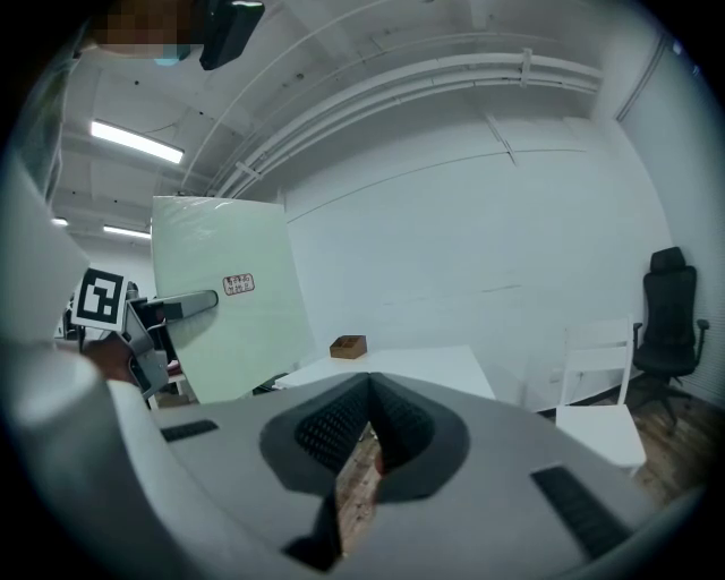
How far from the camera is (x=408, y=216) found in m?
1.28

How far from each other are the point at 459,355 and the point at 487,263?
0.67 metres

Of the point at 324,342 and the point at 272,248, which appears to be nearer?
the point at 272,248

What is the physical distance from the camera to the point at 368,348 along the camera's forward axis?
4.495ft

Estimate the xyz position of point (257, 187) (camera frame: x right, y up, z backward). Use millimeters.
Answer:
(-1747, 1633, -2265)

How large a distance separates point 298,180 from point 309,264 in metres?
1.15

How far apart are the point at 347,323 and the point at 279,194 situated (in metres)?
1.89

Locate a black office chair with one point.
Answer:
(663,330)

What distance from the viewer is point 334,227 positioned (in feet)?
5.13

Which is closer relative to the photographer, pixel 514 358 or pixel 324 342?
pixel 514 358

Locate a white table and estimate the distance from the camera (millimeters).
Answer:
[397, 366], 793 millimeters

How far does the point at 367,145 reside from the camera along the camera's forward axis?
4.795 feet

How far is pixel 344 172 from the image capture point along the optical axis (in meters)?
1.56

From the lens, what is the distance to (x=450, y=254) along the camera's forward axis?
3.744ft

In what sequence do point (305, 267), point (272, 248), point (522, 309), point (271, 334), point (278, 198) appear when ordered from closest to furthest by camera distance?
point (271, 334)
point (272, 248)
point (522, 309)
point (305, 267)
point (278, 198)

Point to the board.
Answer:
(225, 330)

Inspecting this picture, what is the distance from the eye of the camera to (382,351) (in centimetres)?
107.7

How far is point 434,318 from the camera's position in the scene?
1.17 meters

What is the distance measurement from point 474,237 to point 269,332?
4.286 feet

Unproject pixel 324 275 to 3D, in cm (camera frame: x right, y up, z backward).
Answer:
(-38.9, 11.8, -158.6)

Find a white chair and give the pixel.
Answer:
[600,373]

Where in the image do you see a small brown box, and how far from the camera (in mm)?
[349,347], 1052 mm
